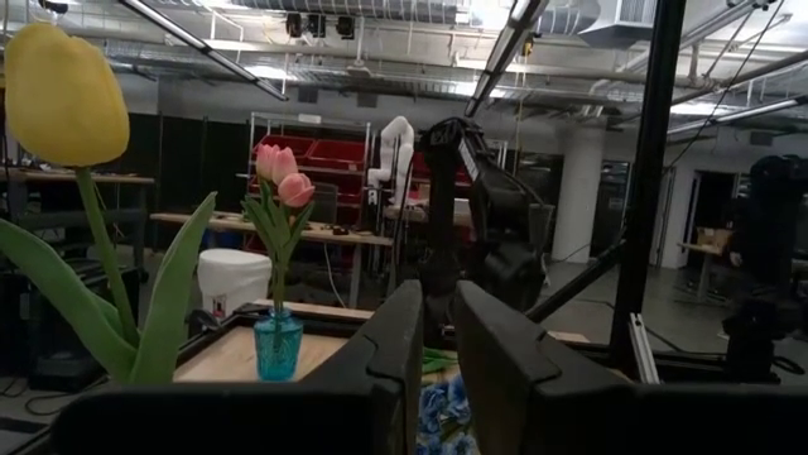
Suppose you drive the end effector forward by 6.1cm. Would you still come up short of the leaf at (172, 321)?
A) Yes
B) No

A) Yes

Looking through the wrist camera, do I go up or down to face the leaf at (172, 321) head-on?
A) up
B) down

B) down

